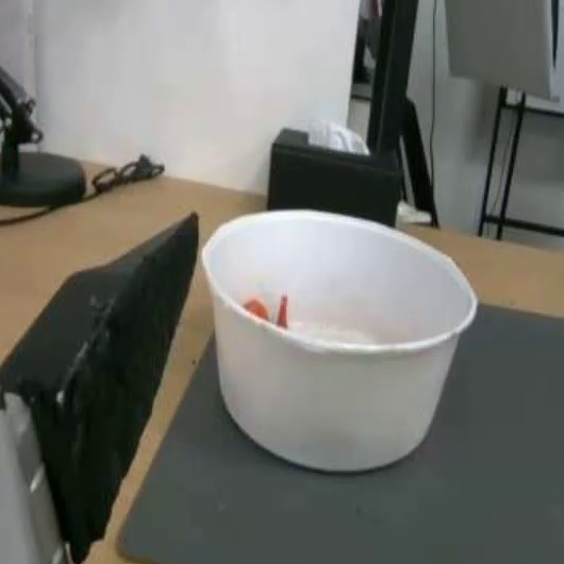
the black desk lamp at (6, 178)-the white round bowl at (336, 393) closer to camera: white round bowl
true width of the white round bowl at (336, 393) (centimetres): 18
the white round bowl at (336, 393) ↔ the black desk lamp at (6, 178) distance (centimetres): 60
